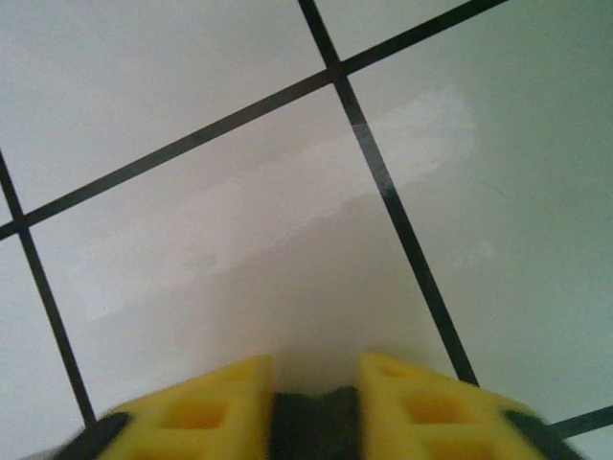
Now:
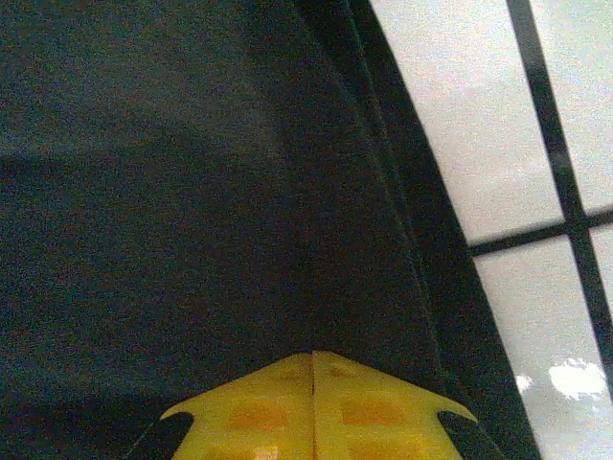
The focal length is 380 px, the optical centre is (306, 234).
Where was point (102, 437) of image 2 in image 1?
out of view
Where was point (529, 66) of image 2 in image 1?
out of view
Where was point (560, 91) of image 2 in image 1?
out of view
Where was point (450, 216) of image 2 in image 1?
out of view
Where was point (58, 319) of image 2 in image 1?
out of view
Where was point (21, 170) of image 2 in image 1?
out of view
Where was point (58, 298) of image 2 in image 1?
out of view
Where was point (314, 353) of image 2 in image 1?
on the gripper
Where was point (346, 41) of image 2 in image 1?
out of view
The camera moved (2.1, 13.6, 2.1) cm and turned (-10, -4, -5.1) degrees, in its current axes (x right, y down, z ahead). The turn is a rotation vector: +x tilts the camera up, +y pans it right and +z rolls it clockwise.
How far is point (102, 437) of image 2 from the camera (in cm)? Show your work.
Match in image 1: out of view, so can't triangulate
Depth by eye ≈ 12.5 cm
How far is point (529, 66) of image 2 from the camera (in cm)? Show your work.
Match in image 1: out of view, so can't triangulate
Depth by eye ≈ 7.7 cm
